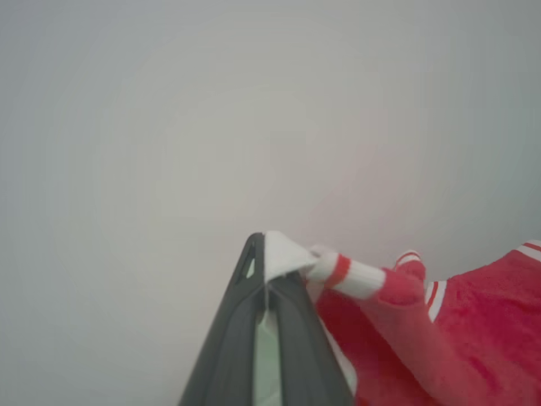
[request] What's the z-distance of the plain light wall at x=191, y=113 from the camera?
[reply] 23.2cm
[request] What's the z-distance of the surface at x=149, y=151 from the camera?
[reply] 22.1cm
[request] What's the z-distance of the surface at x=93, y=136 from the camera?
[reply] 21.3cm
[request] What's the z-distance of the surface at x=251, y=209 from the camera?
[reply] 22.2cm
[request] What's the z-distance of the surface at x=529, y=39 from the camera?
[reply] 26.9cm
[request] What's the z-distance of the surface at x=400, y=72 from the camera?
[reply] 27.7cm
